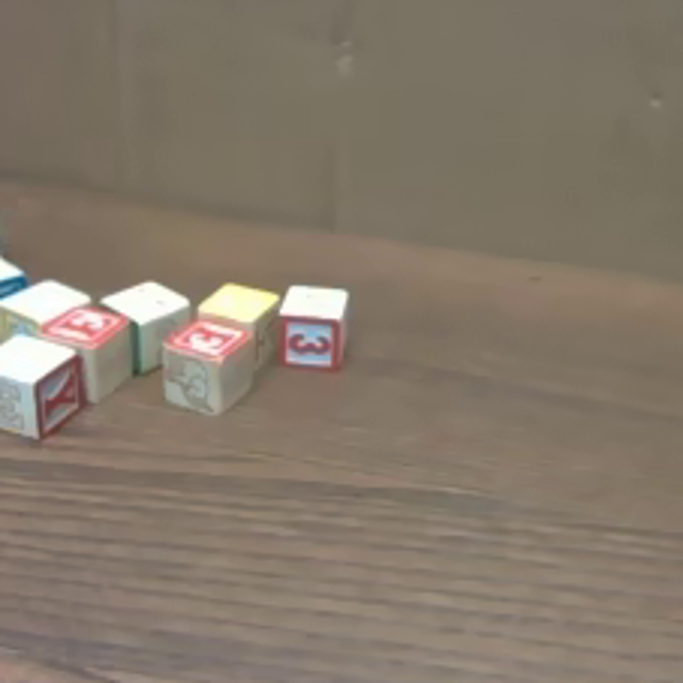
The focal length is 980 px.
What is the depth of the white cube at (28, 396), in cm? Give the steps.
True size ~ 4.1 cm
Edge pixels: (28, 338), (28, 434)
Apparent size = 434 - 338 = 96 px
Distance from the camera = focal length * true size / apparent size = 980 * 4.1 / 96 = 41.9 cm
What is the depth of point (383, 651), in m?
0.33
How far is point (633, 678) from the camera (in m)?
0.33
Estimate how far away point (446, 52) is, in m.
0.59
